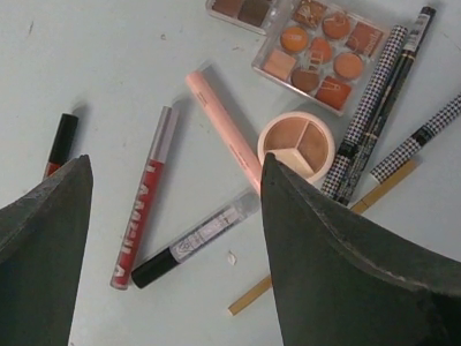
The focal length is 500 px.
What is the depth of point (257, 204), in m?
0.339
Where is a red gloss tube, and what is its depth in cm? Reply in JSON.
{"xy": [169, 118], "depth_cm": 35.9}
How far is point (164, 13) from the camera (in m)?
0.381
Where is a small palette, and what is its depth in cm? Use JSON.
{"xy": [323, 44], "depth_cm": 34.0}
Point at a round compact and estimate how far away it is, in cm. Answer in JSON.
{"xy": [295, 136], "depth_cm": 32.7}
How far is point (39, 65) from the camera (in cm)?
40.3
